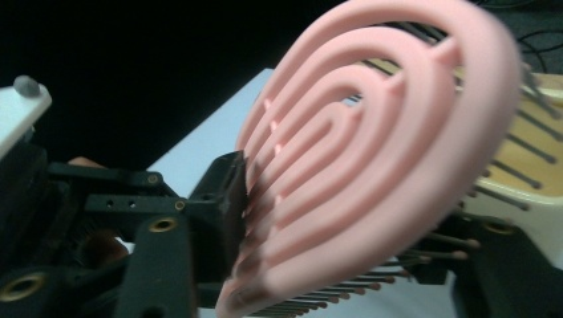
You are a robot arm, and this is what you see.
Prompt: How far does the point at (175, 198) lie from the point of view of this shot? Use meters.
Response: 0.150

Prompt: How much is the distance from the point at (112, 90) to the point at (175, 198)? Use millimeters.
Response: 994

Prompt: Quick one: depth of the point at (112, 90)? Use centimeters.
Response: 96.4

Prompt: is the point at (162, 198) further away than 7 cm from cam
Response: yes

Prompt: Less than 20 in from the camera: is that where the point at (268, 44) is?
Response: no

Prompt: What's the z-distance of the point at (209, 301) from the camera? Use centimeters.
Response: 12.7

